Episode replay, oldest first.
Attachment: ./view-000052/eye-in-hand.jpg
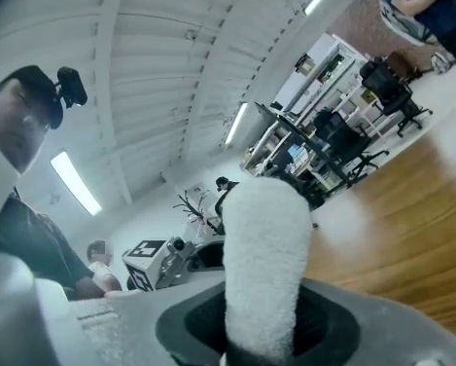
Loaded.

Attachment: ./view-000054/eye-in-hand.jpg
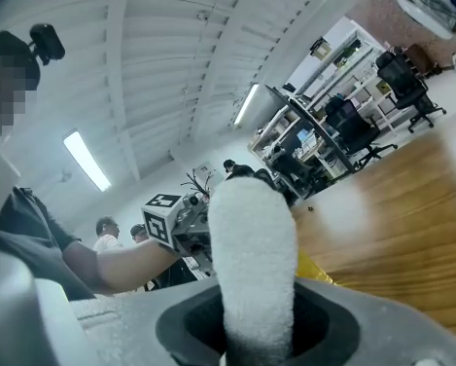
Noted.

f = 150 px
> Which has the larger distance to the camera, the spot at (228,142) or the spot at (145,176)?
the spot at (228,142)
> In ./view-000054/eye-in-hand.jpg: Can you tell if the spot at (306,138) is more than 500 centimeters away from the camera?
no
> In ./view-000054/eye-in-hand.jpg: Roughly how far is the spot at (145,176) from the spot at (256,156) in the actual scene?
I get 290.4 centimeters.
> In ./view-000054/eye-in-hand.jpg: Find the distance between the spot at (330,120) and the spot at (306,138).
About 59.1 centimeters apart.
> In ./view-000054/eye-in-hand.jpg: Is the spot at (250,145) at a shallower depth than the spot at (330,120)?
no
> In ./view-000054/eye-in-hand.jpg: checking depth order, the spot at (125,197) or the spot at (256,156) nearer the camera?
I'd say the spot at (125,197).
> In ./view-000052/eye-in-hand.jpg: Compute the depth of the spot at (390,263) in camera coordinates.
It's roughly 12.5 centimeters from the lens.
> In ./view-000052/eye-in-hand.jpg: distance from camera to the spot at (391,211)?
Somewhere near 19.1 centimeters.
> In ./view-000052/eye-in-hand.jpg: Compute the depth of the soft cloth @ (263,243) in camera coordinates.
I'd estimate 6.8 centimeters.
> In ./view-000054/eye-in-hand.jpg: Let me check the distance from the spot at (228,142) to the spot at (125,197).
Straight line: 286.6 centimeters.
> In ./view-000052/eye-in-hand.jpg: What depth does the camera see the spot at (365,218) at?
About 25.6 centimeters.
